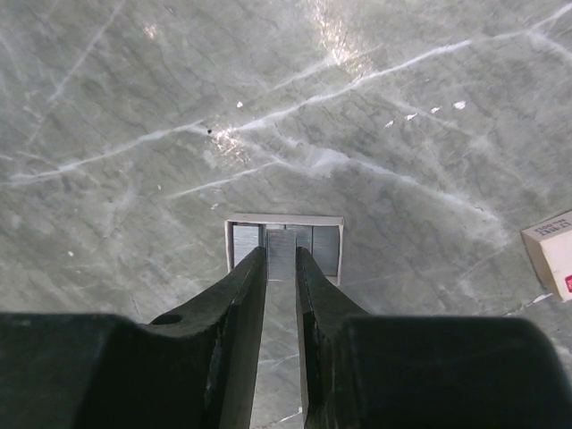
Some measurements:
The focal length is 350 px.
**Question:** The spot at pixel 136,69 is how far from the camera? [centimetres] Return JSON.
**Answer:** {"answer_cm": 16.0}

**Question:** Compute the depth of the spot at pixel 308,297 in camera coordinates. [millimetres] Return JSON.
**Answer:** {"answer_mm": 92}

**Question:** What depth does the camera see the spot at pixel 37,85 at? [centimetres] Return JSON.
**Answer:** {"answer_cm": 16.7}

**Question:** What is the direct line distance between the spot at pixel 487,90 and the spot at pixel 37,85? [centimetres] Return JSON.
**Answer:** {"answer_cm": 20.6}

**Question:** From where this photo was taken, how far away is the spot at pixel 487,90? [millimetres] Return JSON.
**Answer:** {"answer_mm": 145}

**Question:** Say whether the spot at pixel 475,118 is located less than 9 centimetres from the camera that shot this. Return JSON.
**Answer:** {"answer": false}

